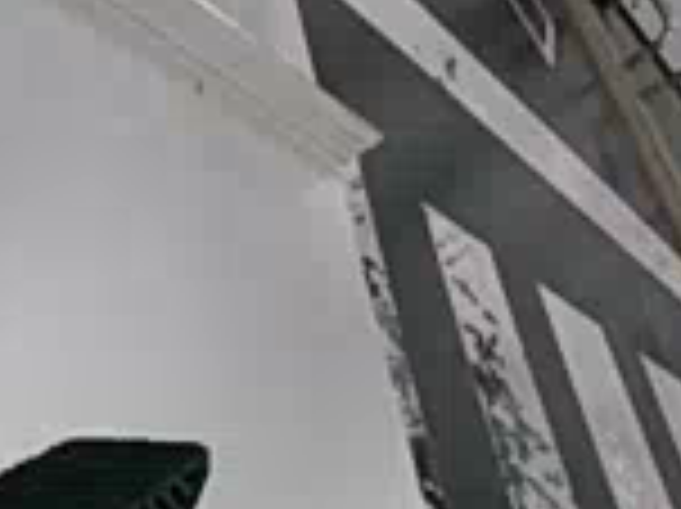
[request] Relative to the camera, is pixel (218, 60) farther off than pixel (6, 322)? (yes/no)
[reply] yes
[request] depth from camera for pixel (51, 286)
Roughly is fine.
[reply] about 452 millimeters
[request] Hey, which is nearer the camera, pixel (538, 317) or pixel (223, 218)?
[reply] pixel (223, 218)
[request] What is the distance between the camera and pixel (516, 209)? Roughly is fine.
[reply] about 3785 millimeters
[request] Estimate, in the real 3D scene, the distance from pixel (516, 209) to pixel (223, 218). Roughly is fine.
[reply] about 3295 millimeters
